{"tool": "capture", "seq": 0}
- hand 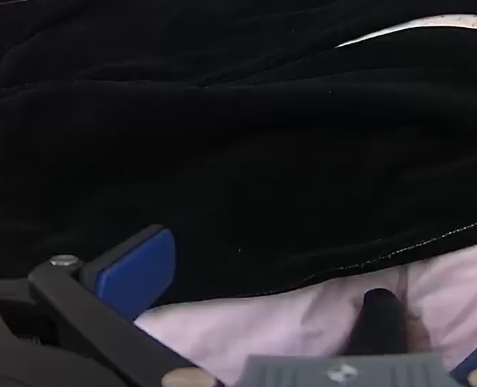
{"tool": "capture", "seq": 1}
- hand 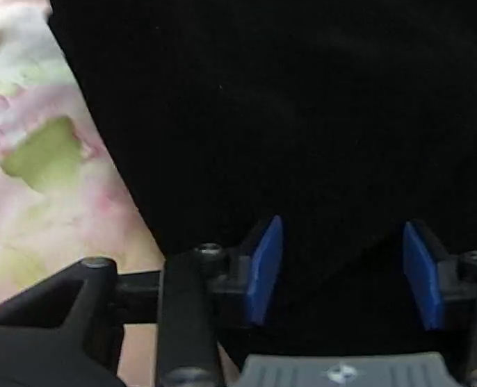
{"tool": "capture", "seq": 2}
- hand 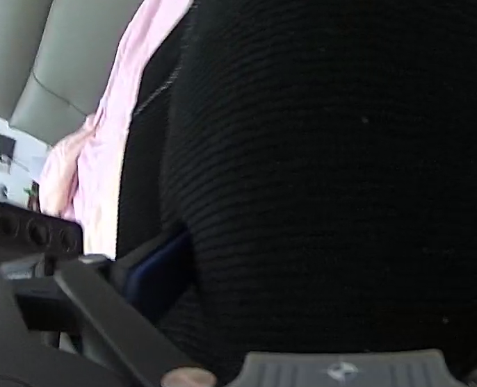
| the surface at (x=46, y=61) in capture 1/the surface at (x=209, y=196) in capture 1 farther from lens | the surface at (x=46, y=61) in capture 1 |
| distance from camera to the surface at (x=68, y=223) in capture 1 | 0.17 metres |
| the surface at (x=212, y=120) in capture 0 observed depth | 0.41 metres |
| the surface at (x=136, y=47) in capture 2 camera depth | 1.05 metres |
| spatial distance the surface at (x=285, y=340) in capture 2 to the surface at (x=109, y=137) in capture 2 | 1.01 metres |
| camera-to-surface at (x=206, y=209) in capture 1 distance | 0.15 metres |
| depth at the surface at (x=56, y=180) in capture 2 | 1.38 metres |
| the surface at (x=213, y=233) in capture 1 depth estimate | 0.15 metres |
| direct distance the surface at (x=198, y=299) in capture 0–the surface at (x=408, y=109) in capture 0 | 0.21 metres |
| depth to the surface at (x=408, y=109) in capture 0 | 0.38 metres |
